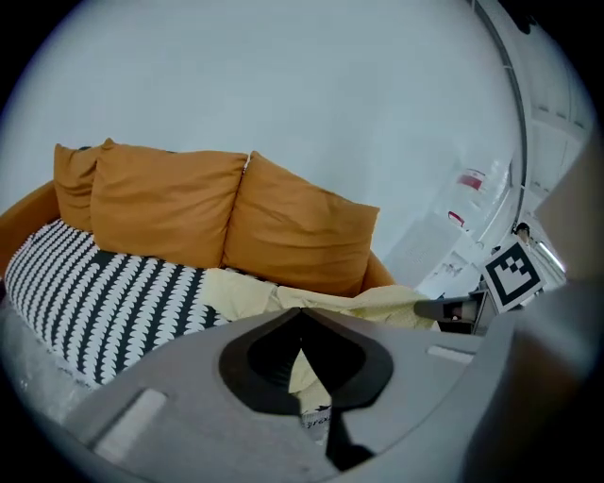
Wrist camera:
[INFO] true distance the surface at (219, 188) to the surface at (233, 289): 27.8 cm
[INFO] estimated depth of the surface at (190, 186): 30.8 cm
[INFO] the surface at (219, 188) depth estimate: 35.5 cm
